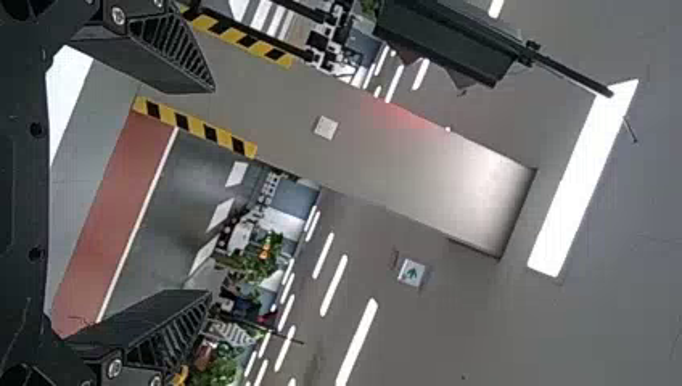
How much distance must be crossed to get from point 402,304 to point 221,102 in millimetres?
2667

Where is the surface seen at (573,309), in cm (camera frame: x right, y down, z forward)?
(121.2, 62.1, 180.6)

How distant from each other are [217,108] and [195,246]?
3528 mm

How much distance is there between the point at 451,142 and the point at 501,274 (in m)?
0.984

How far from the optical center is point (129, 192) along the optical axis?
2742mm

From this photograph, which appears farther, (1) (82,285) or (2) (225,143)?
(1) (82,285)

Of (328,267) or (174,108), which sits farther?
(328,267)

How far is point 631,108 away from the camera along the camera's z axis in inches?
75.91

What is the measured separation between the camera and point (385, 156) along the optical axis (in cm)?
231.8

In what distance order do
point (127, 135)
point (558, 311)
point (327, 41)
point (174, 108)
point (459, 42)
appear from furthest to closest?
point (327, 41), point (127, 135), point (174, 108), point (558, 311), point (459, 42)

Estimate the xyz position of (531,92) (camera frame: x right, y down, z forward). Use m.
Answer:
(1.587, -0.828, 2.893)

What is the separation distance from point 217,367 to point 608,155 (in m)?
7.821

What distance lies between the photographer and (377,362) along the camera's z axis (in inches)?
144.70

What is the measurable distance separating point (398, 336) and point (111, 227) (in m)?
2.741

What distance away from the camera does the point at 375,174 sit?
7.584ft

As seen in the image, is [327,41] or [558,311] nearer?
[558,311]

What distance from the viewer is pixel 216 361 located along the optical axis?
289.64 inches

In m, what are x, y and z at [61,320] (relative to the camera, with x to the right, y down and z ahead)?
(-2.203, 1.023, 2.716)

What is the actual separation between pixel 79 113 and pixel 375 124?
1625 mm

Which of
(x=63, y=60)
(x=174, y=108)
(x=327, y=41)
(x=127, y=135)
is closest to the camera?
(x=63, y=60)

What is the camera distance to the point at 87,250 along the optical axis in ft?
8.902

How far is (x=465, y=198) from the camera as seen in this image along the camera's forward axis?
94.76 inches

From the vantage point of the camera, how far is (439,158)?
2.374 meters
